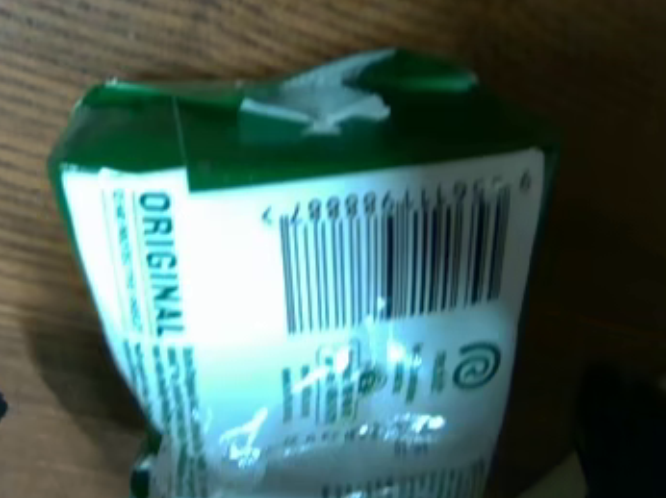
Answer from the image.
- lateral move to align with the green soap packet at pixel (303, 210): right: 0.3 centimetres
